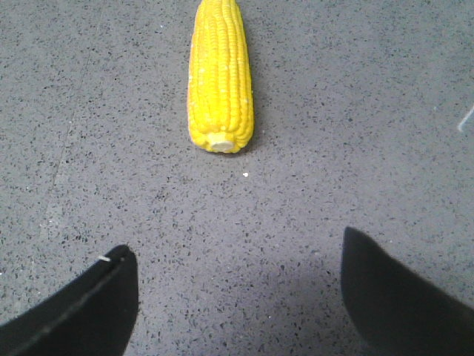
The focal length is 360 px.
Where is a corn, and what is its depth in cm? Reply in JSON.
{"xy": [219, 89], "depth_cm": 27.2}
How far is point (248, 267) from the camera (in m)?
0.25
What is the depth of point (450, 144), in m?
0.30
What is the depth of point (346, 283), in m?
0.11
